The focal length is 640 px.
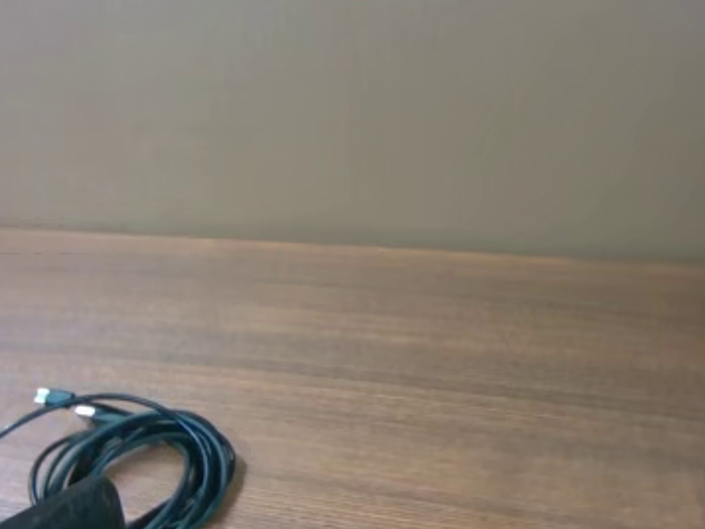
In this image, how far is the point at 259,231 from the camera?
71.6cm

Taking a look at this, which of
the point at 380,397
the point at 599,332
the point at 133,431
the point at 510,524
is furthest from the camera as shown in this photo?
the point at 599,332

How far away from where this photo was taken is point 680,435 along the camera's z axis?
36.2 cm

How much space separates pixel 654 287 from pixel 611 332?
3.75 inches

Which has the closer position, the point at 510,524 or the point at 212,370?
the point at 510,524

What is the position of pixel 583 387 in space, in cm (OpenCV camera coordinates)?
(15.6, 8.3, 41.5)

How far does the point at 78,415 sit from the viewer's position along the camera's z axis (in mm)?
444

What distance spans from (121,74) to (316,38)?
0.215 meters

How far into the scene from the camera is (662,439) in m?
0.360

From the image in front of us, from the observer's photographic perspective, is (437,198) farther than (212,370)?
Yes

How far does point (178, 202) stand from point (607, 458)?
53.6 cm

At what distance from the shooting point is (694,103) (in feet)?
1.726

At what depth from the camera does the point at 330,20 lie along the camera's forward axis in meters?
0.594

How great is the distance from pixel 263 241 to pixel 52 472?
37.3 cm

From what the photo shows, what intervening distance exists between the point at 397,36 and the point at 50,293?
15.55 inches

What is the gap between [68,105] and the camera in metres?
0.719

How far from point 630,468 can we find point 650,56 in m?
0.358

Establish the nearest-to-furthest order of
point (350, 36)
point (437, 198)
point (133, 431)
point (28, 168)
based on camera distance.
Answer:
point (133, 431)
point (350, 36)
point (437, 198)
point (28, 168)

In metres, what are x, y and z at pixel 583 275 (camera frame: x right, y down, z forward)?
(0.213, 0.010, 0.566)

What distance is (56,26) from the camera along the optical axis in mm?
683

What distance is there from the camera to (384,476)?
1.182 ft

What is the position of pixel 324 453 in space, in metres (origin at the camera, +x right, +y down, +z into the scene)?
(-0.015, 0.112, 0.384)

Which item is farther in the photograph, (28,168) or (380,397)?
(28,168)
